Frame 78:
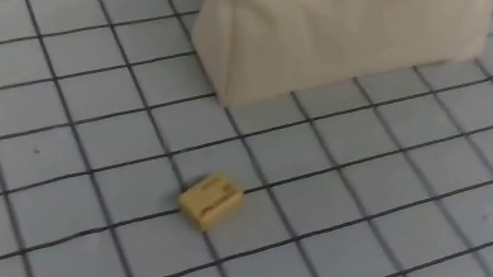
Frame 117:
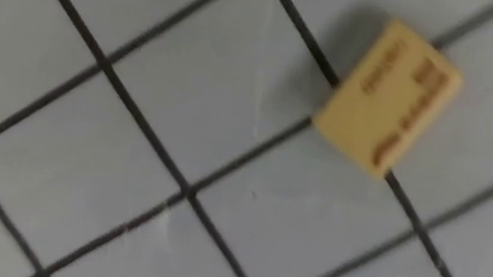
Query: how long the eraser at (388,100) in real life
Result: Roughly 0.036 m.
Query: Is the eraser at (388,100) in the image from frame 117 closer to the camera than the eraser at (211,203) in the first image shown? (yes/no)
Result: Yes.
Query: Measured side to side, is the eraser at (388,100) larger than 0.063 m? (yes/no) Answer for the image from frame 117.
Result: No.
